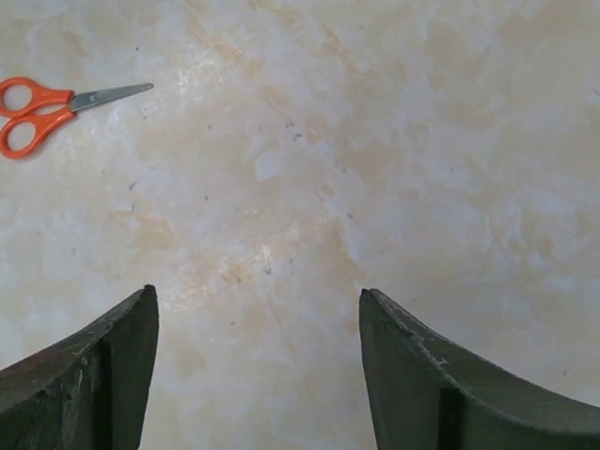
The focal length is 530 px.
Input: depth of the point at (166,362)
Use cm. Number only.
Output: 26.0
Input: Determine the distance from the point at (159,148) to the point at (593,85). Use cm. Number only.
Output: 20.7
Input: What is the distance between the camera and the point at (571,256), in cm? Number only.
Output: 24.0
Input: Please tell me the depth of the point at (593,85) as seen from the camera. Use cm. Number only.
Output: 24.5
